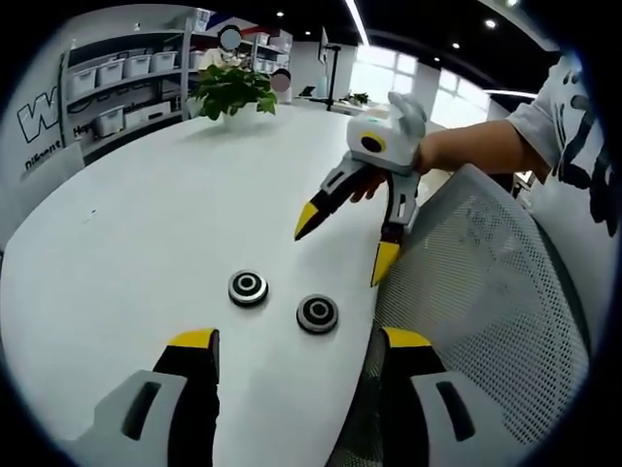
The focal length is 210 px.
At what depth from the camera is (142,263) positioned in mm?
224

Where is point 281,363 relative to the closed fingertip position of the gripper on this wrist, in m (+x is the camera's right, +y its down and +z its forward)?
(-0.029, 0.060, 0.053)

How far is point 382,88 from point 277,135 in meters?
4.921

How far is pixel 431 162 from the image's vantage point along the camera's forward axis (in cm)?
22.9

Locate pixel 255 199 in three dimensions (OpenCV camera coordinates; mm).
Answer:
(-97, -70, 365)

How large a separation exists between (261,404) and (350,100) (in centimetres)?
440.6

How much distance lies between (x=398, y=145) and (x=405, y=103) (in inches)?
1.84

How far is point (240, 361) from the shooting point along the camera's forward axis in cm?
16.4

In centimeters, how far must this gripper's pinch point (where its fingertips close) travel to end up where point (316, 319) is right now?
8.0

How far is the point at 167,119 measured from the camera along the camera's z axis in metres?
1.848

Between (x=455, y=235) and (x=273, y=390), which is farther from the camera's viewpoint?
(x=455, y=235)

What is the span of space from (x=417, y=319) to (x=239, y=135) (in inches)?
31.59

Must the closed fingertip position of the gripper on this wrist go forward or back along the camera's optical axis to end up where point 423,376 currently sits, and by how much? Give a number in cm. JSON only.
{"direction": "back", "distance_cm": 5.9}

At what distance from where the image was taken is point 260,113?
3.836ft

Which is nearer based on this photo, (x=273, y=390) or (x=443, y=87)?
(x=273, y=390)

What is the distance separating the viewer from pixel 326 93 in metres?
1.726

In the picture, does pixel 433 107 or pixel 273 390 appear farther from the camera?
pixel 433 107

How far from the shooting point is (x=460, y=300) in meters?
0.163

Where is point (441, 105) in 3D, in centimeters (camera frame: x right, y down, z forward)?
(333.7, -330.5, 353.2)

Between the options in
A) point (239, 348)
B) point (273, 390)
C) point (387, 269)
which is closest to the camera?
point (273, 390)

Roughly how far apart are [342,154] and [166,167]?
1.774ft

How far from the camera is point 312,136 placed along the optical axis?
75.2 cm

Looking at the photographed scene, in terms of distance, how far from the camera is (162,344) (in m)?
0.154

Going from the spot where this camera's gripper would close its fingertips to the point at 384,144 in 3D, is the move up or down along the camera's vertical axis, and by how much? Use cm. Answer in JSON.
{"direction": "up", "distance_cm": 14.9}

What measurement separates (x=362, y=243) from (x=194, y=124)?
1.150m

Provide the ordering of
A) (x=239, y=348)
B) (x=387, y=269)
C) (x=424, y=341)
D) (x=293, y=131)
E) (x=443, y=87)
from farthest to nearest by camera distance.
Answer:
(x=443, y=87) → (x=293, y=131) → (x=387, y=269) → (x=239, y=348) → (x=424, y=341)

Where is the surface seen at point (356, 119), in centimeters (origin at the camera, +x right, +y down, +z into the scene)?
(4.7, -11.7, 17.5)
